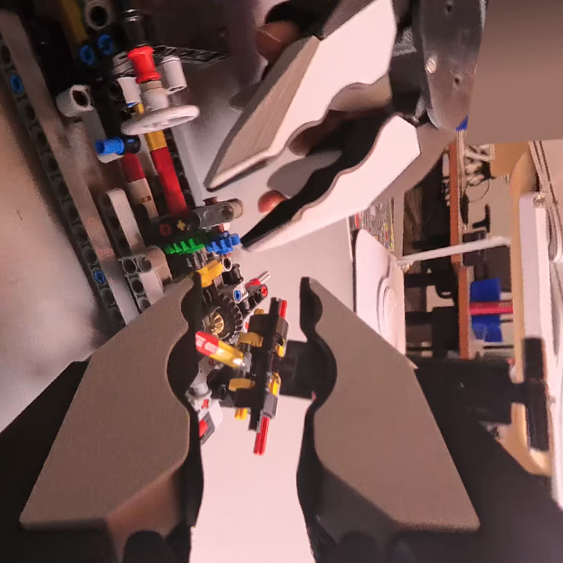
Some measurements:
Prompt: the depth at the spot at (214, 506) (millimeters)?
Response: It's about 202 millimeters away.

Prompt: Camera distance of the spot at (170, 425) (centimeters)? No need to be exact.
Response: It's about 7 centimeters away.

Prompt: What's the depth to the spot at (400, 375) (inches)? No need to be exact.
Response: 4 inches from the camera.

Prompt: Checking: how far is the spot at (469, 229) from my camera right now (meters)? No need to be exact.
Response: Somewhere near 2.06 meters.

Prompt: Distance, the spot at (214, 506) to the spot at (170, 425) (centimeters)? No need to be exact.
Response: About 16 centimeters apart.

